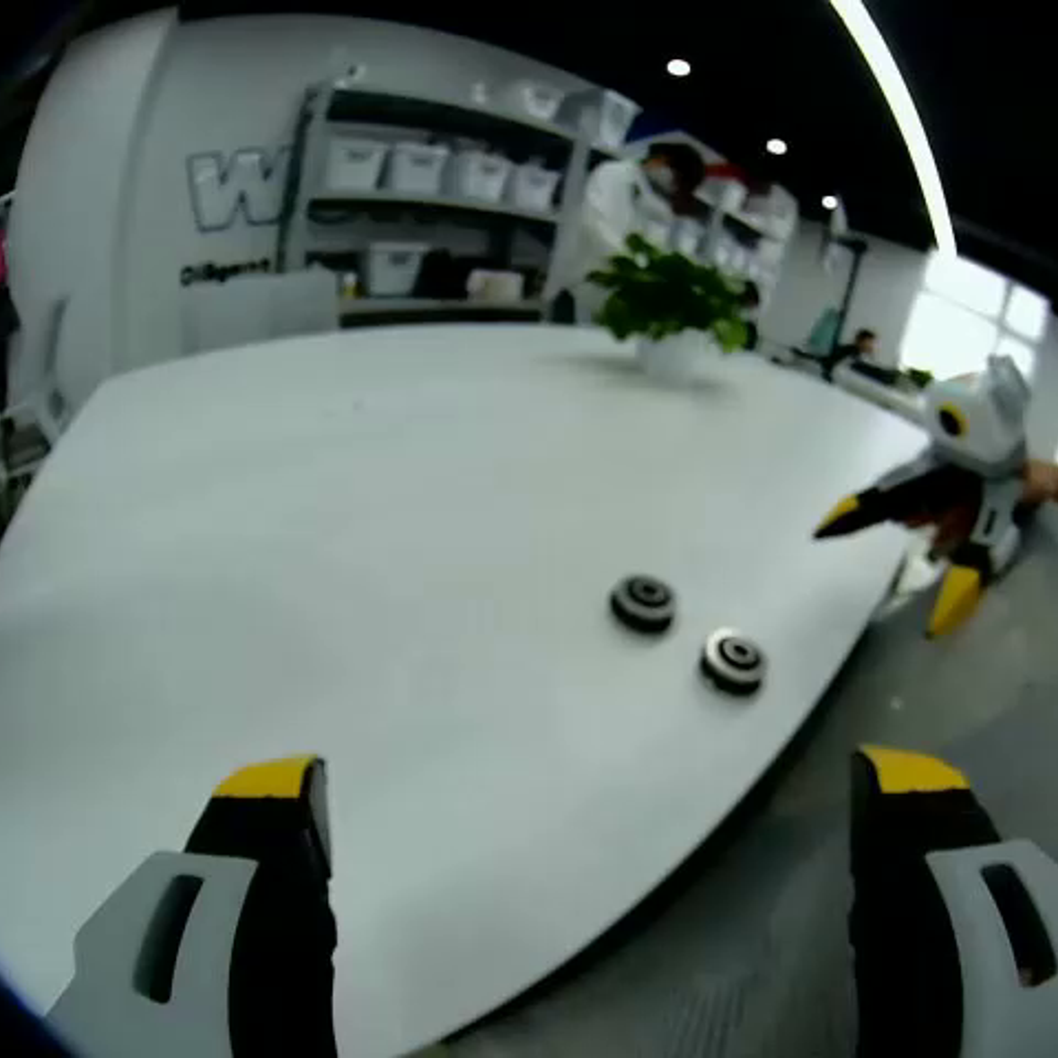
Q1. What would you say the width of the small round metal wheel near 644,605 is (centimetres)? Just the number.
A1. 4.1

